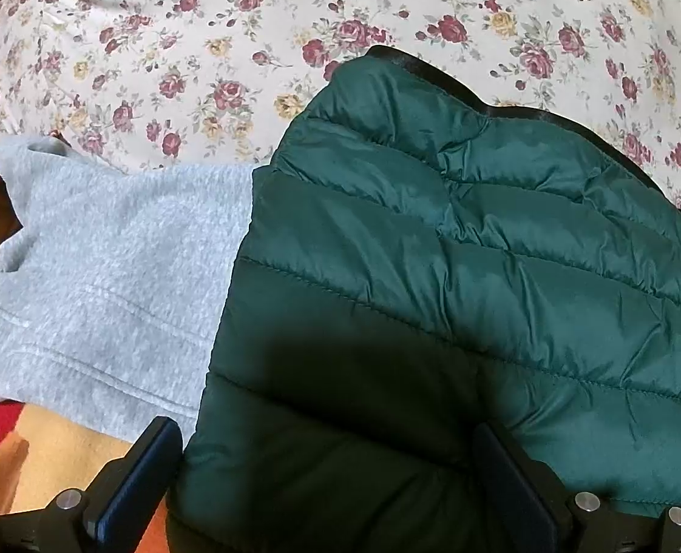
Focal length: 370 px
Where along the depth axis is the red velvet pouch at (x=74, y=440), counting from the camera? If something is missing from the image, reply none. none
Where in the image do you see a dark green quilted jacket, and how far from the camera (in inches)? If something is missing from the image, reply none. (x=484, y=293), 4.6 in
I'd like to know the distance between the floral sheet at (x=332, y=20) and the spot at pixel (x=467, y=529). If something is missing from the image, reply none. 13.2 in
